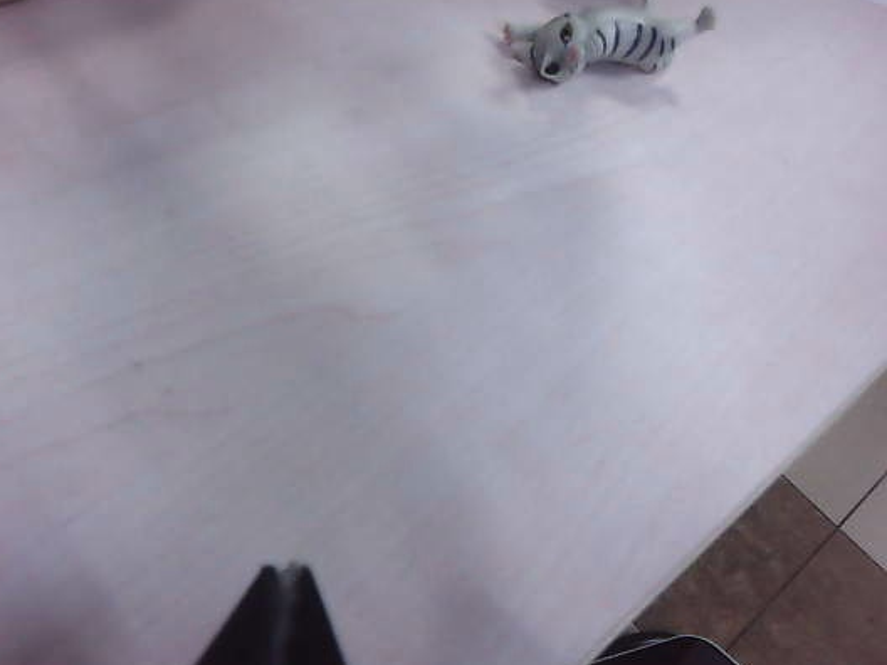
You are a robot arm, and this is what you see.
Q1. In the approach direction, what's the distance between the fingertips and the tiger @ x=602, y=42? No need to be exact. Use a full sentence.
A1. To be level with the tiger @ x=602, y=42, the gripper must still advance 17 cm.

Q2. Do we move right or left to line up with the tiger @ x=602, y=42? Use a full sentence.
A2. Relative to the end effector, the tiger @ x=602, y=42 falls on the right.

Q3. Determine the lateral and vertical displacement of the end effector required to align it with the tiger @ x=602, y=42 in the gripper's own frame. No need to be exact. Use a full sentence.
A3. It's 8 cm right and 3 cm up in the gripper's frame.

